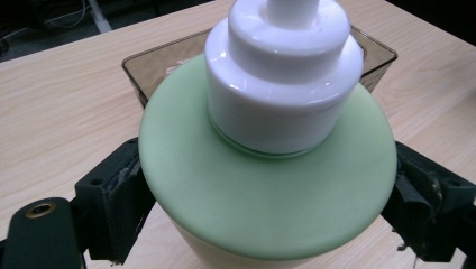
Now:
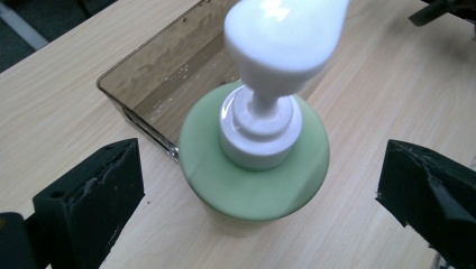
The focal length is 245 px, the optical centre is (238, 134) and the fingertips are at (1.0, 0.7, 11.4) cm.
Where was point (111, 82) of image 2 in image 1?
[140, 67]
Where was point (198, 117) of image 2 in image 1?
[189, 70]
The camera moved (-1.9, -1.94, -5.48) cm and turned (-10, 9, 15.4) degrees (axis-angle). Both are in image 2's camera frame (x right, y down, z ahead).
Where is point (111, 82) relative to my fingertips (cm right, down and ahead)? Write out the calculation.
Match in image 1: (140, 67)
Lens distortion: small
With the camera's turn undone = (140, 67) rotated by (10, -9, -15.4) degrees = (61, 50)
Parallax in x = 61 - 111 = -50 px
Pixels from centre = 61 - 238 = -177 px
Depth = (focal length × move right - pixels from centre × move ahead) / parallax = (245 × (-1.9) - (-177) × (-5.48)) / (-50) = (-465.5 - 969.96) / (-50) = -1435.46 / (-50) = 28.7 cm
Right of the camera = (x - centre x) × depth / focal length = (111 - 238) × 28.7 / 245 = -14.9 cm
Down from the camera = (y - centre y) × depth / focal length = (82 - 134) × 28.7 / 245 = -6.1 cm
From the fingertips = (right, down, depth) - fingertips = (-14.9, -6.1, 28.7) - (1.0, 0.7, 11.4) = (-15.9, -6.8, 17.3) cm
Between the fingers? no
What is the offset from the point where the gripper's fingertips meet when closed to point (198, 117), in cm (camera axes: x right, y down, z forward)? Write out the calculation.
Match in image 1: (189, 70)
Lens distortion: small
With the camera's turn undone = (189, 70) rotated by (10, -9, -15.4) degrees = (120, 40)
Parallax in x = 120 - 198 = -78 px
Pixels from centre = 120 - 238 = -118 px
Depth = (focal length × move right - pixels from centre × move ahead) / parallax = (245 × (-1.9) - (-118) × (-5.48)) / (-78) = (-465.5 - 646.64) / (-78) = -1112.14 / (-78) = 14.3 cm
Right of the camera = (x - centre x) × depth / focal length = (198 - 238) × 14.3 / 245 = -2.3 cm
Down from the camera = (y - centre y) × depth / focal length = (117 - 134) × 14.3 / 245 = -1.0 cm
From the fingertips = (right, down, depth) - fingertips = (-2.3, -1.0, 14.3) - (1.0, 0.7, 11.4) = (-3.3, -1.7, 2.9) cm
Between the fingers? no
